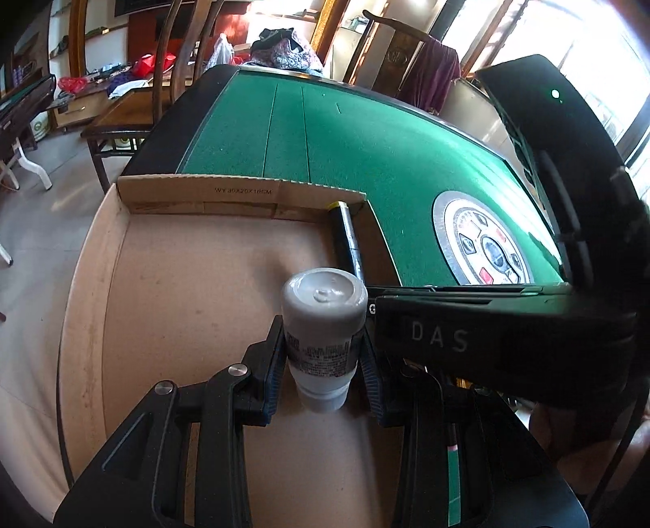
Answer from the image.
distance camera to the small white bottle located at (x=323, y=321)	8.8 cm
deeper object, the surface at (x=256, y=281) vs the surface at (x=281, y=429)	the surface at (x=256, y=281)
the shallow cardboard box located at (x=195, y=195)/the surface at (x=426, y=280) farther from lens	the surface at (x=426, y=280)
